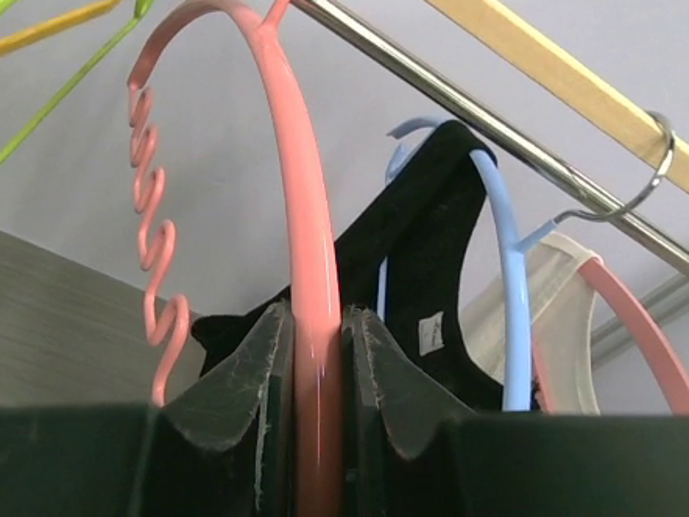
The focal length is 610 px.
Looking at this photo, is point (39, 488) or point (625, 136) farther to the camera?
point (625, 136)

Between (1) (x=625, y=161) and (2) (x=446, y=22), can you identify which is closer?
(2) (x=446, y=22)

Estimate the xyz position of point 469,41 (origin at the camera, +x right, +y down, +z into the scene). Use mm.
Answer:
(114, -199, 553)

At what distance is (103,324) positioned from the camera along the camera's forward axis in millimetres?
731

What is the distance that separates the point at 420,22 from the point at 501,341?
28.9 cm

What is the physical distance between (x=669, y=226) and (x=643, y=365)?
17.4cm

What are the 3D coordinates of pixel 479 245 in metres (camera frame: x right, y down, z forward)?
(0.161, -0.016, 0.731)

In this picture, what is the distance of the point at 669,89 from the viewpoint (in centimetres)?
57.9

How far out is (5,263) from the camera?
27.82 inches

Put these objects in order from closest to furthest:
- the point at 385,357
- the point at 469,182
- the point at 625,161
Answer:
the point at 385,357
the point at 469,182
the point at 625,161

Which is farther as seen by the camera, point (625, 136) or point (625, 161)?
point (625, 161)

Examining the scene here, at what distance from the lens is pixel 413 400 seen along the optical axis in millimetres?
87

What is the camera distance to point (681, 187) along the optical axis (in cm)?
23.8

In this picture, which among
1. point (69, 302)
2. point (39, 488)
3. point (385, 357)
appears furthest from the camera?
point (69, 302)

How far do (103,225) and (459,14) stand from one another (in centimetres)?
60.6

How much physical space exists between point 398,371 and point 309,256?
4.5cm

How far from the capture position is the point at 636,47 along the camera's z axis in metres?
0.553

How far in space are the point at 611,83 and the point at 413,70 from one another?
0.424 m

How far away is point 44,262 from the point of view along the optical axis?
73.7 centimetres

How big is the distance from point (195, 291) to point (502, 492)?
2.598 ft

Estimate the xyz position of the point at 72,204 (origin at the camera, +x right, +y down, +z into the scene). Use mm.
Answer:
(-317, -63, 703)

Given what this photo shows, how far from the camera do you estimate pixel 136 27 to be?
555mm

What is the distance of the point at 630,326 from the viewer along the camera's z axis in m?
0.393
